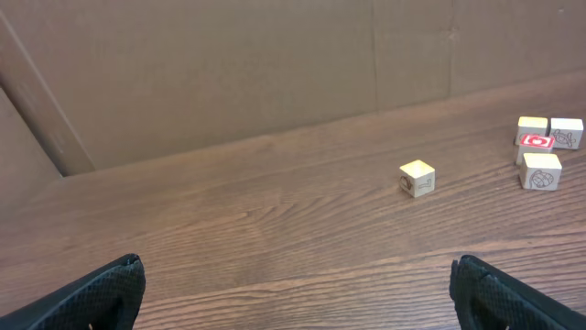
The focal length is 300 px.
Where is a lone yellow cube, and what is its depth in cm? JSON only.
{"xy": [417, 179], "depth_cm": 35.0}
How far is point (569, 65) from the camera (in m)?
0.582
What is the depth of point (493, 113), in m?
0.506
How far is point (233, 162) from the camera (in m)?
0.546
